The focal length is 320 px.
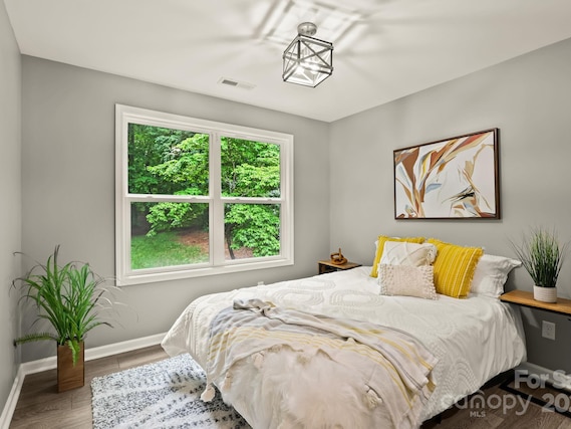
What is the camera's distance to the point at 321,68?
7.34 feet

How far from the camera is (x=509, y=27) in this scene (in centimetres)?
225

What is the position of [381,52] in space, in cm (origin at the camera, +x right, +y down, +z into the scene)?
(79, -131, 261)

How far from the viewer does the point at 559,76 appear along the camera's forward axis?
2405 millimetres

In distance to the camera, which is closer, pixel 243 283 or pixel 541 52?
pixel 541 52

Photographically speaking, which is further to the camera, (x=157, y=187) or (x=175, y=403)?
(x=157, y=187)

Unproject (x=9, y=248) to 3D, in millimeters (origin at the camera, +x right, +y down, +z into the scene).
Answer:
(-1865, 231, 2269)

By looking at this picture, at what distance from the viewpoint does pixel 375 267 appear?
3285 mm

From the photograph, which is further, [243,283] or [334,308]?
[243,283]

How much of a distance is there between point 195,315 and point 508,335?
2.25 metres

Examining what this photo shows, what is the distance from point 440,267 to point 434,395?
128cm

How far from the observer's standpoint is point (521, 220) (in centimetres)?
262

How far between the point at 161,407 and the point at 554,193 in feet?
10.6

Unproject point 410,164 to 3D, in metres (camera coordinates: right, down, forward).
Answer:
(1.35, -0.54, 3.44)

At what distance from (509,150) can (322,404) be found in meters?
2.58

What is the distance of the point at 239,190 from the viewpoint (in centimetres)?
389

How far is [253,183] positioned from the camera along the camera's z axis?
402cm

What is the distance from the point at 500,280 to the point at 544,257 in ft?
1.24

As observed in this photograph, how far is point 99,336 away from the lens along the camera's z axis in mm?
3005

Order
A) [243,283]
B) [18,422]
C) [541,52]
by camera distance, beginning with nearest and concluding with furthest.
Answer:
[18,422], [541,52], [243,283]

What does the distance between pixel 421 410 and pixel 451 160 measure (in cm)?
232

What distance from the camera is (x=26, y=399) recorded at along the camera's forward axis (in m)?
2.34

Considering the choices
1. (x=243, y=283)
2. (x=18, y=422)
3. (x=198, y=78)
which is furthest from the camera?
(x=243, y=283)
